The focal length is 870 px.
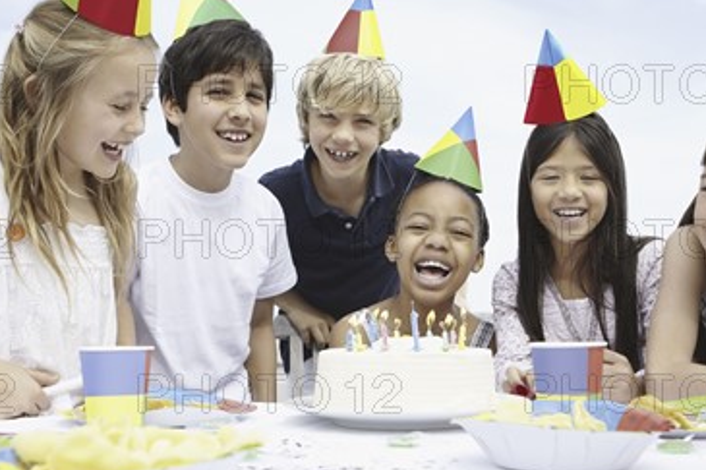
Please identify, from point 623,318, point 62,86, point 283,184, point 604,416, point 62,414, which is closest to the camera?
point 604,416

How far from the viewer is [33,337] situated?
1.48 meters

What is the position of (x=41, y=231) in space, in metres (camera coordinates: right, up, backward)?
(-0.54, 0.01, -1.50)

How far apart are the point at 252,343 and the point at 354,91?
0.66 m

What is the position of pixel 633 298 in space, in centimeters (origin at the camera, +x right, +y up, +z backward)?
(60, -14, -187)

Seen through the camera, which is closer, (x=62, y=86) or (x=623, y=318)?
(x=62, y=86)

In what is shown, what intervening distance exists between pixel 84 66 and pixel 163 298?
1.88ft

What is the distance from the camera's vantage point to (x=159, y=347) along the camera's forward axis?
186 cm

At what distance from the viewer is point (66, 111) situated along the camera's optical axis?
1.51 m

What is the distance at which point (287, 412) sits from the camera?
1.20 metres

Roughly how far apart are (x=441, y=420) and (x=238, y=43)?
1155 mm

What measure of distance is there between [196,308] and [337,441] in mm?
1025

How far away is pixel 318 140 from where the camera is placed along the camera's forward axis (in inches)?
85.1

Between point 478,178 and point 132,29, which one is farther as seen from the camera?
point 478,178

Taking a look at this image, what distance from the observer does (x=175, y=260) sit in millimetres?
1909

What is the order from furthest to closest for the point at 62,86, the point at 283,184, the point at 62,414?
the point at 283,184 → the point at 62,86 → the point at 62,414

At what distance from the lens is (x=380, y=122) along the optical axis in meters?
2.19

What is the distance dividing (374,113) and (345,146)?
4.3 inches

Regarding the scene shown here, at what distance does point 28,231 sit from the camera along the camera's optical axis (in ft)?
4.81

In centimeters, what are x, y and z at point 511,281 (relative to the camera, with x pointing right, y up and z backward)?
(36, -11, -198)

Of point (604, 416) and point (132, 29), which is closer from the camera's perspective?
point (604, 416)

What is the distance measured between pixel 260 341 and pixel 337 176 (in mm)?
451

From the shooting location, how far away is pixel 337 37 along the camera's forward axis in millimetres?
2436
